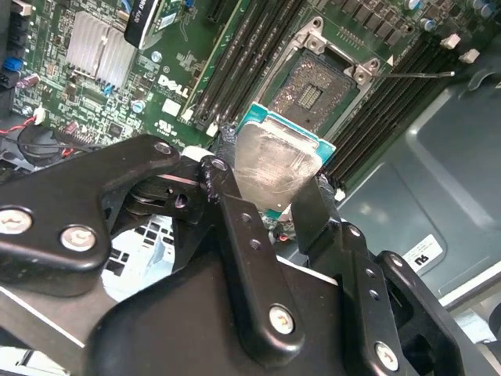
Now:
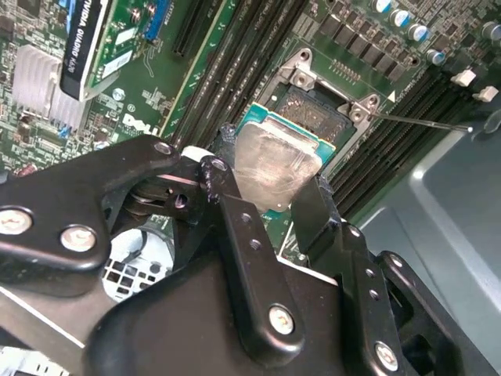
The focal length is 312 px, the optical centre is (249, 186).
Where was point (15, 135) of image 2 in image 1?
[62, 94]
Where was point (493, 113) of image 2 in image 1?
[475, 74]
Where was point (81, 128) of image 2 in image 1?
[122, 87]
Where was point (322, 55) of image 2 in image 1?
[332, 23]
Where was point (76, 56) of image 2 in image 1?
[142, 8]
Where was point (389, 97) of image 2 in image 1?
[388, 61]
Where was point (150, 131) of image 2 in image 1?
[181, 92]
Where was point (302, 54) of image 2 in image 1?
[314, 22]
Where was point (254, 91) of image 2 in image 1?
[273, 54]
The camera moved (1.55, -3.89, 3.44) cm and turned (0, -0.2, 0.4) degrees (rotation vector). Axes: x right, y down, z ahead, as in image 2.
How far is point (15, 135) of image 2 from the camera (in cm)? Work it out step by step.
In image 1: (62, 94)
Lens distortion: small
Corrected for the turn = (62, 94) rotated by (0, 0.2, -0.4) degrees = (63, 95)
Disparity in x = 63 - 15 = 48 px
Pixels from centre = 63 - 249 = -186 px
Depth = (focal length · move right - pixels from centre · move ahead) / disparity = (312 · 1.55 - (-186) · 3.44) / 48 = (483.6 - (-639.84)) / 48 = 1123.44 / 48 = 23.4 cm
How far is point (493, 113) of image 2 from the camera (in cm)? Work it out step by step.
In image 1: (475, 74)
Lens distortion: small
Corrected for the turn = (475, 74) rotated by (0, 0.2, -0.4) degrees = (476, 72)
Disparity in y = 72 - 113 = -41 px
Pixels from centre = 72 - 186 = -114 px
Depth = (focal length · move down - pixels from centre · move ahead) / disparity = (312 · (-3.89) - (-114) · 3.44) / (-41) = (-1213.68 - (-392.16)) / (-41) = -821.52 / (-41) = 20.0 cm
